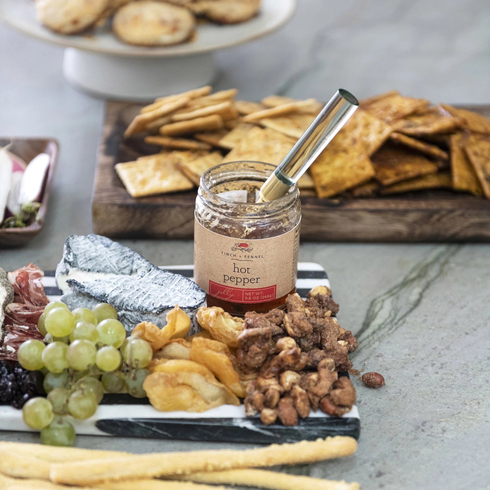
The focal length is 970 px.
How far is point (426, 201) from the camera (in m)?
0.78
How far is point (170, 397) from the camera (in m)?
0.57
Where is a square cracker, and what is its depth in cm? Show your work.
Position in the image: (154, 175)
Edge pixels: (119, 177), (186, 177)
Size in pixels = 186 - 119 = 67 px
Real size: about 5.4 cm
Depth = focal length * real size / size in pixels = 970 * 5.4 / 67 = 78.2 cm
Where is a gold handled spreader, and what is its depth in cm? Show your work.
Position in the image: (309, 145)
Edge pixels: (262, 201), (351, 94)
Size in pixels = sqrt((351 - 262)^2 + (201 - 94)^2) = 139 px
Real size: about 8.8 cm
Depth = focal length * real size / size in pixels = 970 * 8.8 / 139 = 61.4 cm
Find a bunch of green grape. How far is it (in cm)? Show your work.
Position in the image: (80, 367)
Edge pixels: (36, 429), (116, 312)
Size in pixels = sqrt((116 - 36)^2 + (429 - 312)^2) = 142 px
Real size: about 8.3 cm
Depth = focal length * real size / size in pixels = 970 * 8.3 / 142 = 56.7 cm
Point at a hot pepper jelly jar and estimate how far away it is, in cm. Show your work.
Position in the image: (245, 239)
Edge pixels: (236, 161), (251, 310)
Size in pixels = sqrt((251 - 236)^2 + (310 - 161)^2) = 150 px
Real size: about 9.7 cm
Depth = focal length * real size / size in pixels = 970 * 9.7 / 150 = 62.7 cm
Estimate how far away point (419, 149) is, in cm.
79.3
